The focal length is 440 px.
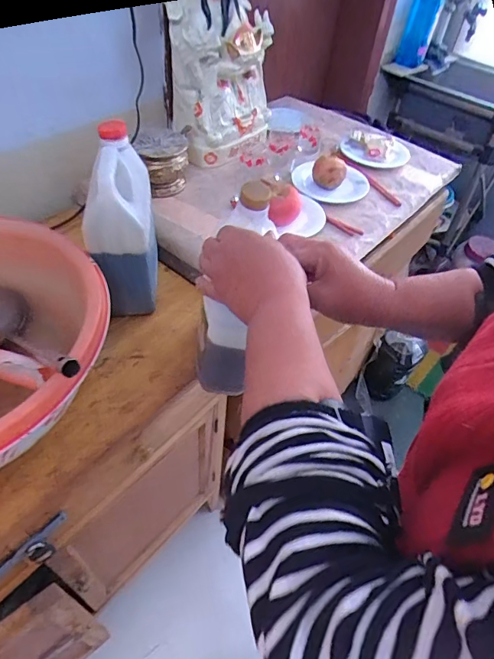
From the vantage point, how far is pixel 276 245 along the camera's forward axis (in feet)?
1.294

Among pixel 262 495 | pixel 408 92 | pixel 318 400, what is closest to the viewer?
pixel 262 495

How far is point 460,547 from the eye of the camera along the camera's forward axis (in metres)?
0.169

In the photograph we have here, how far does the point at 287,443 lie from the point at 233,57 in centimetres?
80.6

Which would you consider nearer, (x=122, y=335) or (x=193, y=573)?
(x=122, y=335)

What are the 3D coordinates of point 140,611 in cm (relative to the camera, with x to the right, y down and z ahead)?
(-27.2, 71.9, 113.2)

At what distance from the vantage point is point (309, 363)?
29.4 centimetres

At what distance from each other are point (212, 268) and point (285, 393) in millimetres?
180

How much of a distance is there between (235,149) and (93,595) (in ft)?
3.210

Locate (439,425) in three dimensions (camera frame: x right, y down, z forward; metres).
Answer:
(0.104, 0.052, 0.239)

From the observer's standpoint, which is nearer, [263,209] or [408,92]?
[263,209]

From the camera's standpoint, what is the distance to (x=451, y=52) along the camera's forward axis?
167.4cm

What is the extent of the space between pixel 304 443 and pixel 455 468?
2.92 inches

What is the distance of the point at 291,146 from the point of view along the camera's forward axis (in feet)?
3.201

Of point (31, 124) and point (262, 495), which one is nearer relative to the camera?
point (262, 495)

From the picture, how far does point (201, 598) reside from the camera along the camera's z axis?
1204 millimetres

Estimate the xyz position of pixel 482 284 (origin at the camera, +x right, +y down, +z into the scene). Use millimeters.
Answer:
(209, -41, 395)

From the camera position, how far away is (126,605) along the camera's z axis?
1.126m

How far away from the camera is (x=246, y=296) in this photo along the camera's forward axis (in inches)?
14.19

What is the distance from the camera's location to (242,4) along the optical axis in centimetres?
82.0

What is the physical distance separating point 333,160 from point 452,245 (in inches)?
50.40

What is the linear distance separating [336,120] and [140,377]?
2.746 ft

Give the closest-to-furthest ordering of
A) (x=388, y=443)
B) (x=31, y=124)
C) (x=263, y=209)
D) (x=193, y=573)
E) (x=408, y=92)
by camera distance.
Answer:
(x=388, y=443), (x=263, y=209), (x=31, y=124), (x=193, y=573), (x=408, y=92)
